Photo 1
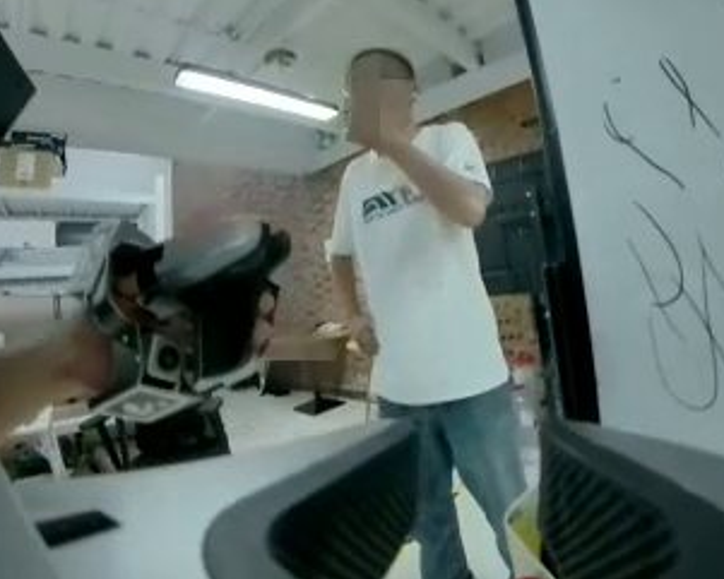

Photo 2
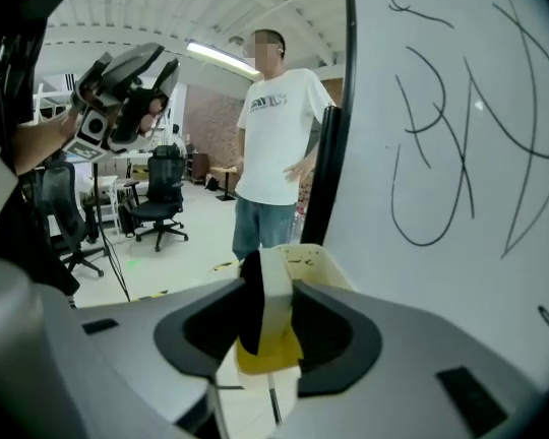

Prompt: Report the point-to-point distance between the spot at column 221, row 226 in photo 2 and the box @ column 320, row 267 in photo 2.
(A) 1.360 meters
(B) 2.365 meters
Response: B

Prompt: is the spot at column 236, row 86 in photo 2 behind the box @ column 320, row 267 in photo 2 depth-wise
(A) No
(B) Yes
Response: B

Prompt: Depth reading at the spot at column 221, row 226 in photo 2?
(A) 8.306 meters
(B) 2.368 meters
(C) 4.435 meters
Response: B

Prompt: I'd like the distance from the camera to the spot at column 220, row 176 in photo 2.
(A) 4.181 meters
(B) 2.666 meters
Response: A

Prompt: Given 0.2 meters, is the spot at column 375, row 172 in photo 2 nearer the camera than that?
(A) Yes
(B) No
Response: A

